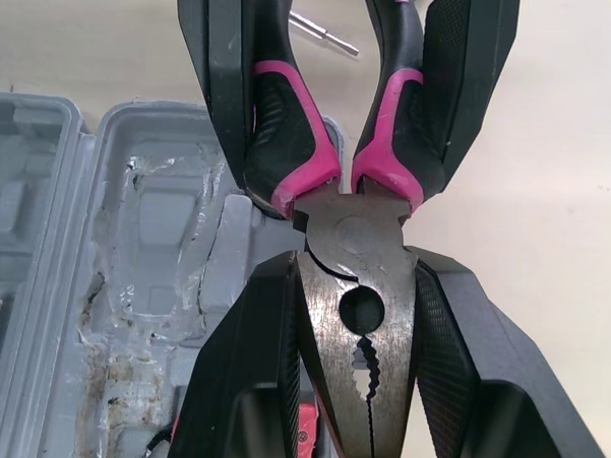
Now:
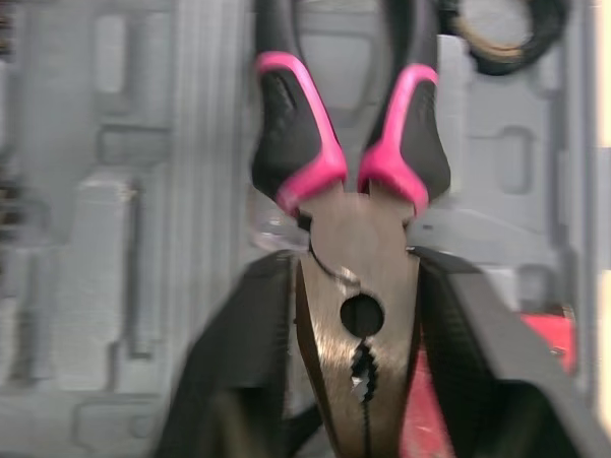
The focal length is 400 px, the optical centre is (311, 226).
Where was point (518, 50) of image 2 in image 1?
hidden
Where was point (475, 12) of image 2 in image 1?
hidden
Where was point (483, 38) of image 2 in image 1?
hidden
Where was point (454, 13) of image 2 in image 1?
hidden
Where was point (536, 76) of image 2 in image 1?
hidden
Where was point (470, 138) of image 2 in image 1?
hidden
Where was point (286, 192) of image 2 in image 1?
moved
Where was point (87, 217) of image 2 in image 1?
out of view
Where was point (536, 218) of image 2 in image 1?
hidden
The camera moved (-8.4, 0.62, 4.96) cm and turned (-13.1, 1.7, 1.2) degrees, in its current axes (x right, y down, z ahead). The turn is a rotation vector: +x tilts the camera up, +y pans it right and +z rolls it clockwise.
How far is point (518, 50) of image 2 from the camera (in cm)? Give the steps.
Same point in image 1: hidden, so can't triangulate
Depth ~ 13.7 cm
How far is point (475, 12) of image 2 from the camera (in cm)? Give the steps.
Same point in image 1: hidden, so can't triangulate
Depth ~ 13.9 cm
